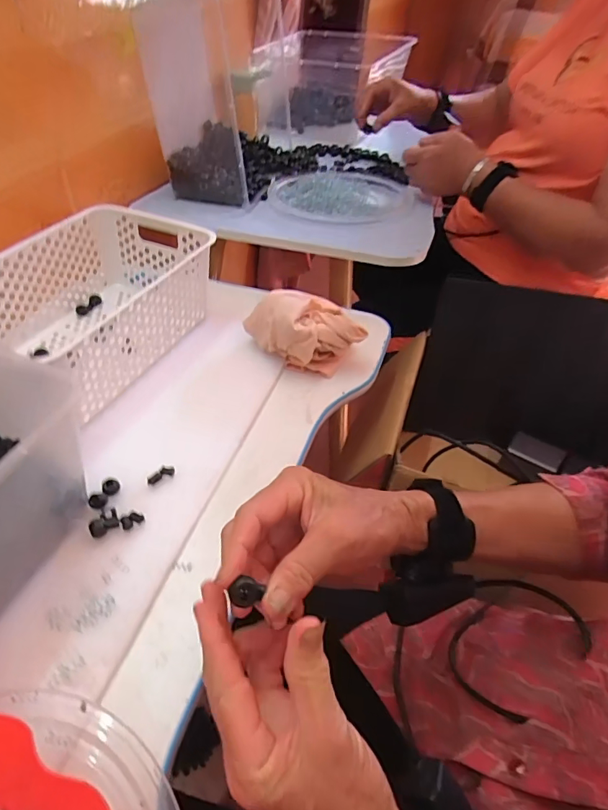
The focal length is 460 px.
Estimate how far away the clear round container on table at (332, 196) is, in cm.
78.0
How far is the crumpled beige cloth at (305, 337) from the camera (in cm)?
56.4
